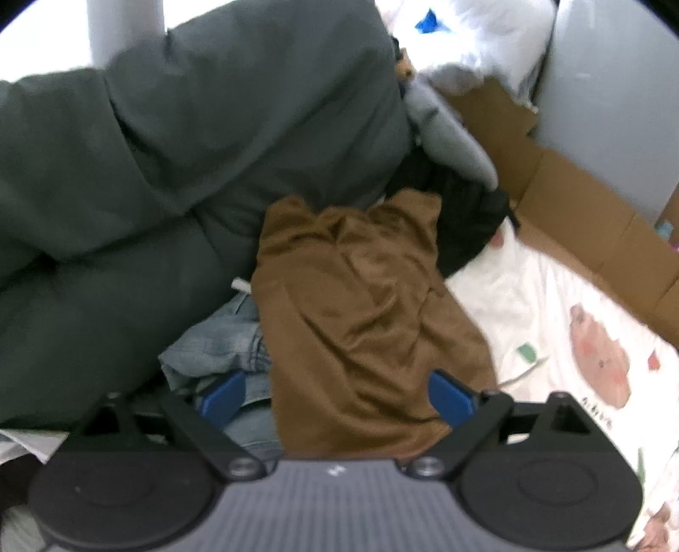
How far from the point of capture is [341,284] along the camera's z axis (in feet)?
1.122

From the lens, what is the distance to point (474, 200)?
0.494m

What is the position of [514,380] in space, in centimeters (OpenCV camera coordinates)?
(27.7, 12.4, 41.5)

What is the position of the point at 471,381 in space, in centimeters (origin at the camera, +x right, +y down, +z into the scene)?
(18.1, 10.8, 37.8)

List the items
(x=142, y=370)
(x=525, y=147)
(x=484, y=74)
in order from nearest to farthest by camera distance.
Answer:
(x=142, y=370) < (x=484, y=74) < (x=525, y=147)

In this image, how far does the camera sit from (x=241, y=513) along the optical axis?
1.72 inches

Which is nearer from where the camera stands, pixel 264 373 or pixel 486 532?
pixel 486 532

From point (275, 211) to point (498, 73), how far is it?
1.977 feet

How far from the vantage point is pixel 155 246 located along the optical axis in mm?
280

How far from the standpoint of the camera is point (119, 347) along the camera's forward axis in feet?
0.883

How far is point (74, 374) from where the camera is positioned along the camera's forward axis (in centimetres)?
23.2

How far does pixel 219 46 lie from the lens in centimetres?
22.6

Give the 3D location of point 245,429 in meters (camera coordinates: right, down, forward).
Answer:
(-0.082, 0.119, 0.263)

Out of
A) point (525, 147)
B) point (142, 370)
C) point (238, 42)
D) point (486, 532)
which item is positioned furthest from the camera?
point (525, 147)

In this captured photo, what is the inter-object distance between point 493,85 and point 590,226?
422mm

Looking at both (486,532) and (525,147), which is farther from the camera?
(525,147)

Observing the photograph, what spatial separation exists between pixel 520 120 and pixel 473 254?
15.79 inches

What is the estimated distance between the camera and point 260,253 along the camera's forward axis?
0.366m

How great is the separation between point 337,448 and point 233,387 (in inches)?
7.91

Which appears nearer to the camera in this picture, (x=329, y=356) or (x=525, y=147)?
(x=329, y=356)

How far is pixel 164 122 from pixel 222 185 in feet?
0.325

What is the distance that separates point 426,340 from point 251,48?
0.416m

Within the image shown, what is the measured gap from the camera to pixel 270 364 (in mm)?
291
